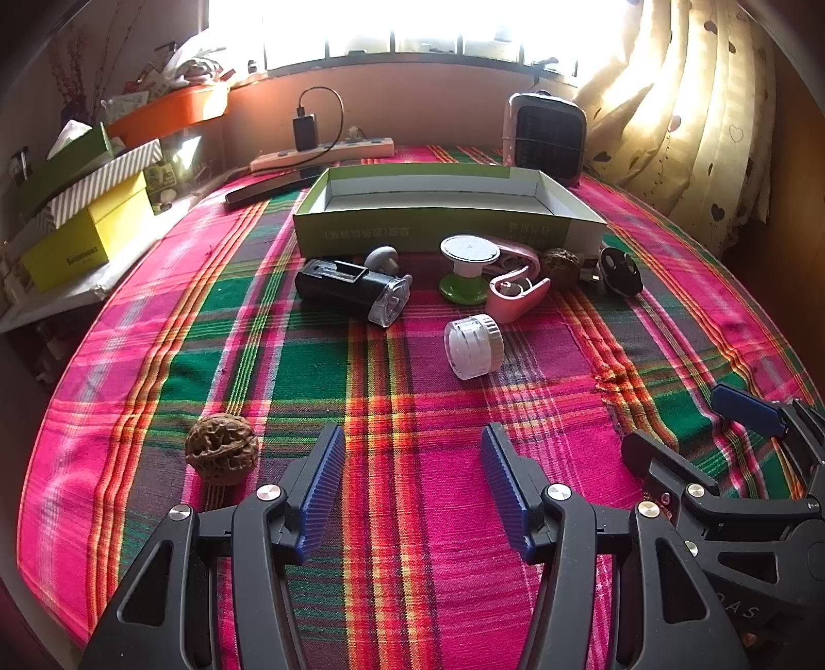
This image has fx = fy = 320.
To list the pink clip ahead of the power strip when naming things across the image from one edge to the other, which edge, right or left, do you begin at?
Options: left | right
right
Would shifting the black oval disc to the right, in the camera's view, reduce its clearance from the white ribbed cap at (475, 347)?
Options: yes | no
no
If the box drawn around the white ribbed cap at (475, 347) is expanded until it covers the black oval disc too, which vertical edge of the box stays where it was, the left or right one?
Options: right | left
left
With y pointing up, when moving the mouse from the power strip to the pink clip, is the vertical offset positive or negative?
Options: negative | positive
negative
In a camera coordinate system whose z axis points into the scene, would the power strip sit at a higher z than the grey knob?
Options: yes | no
yes
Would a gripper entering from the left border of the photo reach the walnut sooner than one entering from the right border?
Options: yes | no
no
